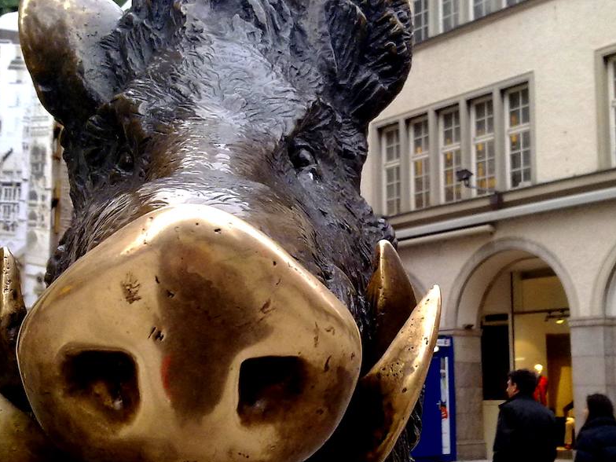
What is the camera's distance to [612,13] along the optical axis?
1627 cm

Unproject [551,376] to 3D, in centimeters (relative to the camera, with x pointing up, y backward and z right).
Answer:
(-318, -1898, 532)

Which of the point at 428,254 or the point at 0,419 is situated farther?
the point at 428,254

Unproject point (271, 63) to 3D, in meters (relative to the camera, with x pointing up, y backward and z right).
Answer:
(0.24, -1.29, -0.05)

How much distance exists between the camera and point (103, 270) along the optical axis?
0.69 metres

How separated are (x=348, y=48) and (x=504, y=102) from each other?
56.8 ft

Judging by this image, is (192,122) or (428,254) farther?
(428,254)

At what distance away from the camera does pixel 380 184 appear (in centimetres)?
2096

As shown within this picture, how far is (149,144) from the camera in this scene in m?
1.11

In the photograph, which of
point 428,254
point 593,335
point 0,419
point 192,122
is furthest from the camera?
point 428,254

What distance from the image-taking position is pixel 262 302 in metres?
0.69

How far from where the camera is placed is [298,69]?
52.6 inches

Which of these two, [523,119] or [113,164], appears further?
[523,119]

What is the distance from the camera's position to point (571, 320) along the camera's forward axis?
1595cm

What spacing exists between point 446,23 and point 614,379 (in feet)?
29.5

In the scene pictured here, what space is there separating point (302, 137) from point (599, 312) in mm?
15299

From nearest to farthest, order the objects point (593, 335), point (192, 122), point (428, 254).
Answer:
point (192, 122)
point (593, 335)
point (428, 254)

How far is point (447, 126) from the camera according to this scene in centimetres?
1967

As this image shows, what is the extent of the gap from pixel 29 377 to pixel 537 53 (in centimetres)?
1779

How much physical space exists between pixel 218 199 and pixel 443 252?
1830cm

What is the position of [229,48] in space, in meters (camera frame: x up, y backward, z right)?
(0.25, -1.26, -0.11)

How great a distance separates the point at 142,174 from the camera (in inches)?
43.0

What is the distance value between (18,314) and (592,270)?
1573 cm
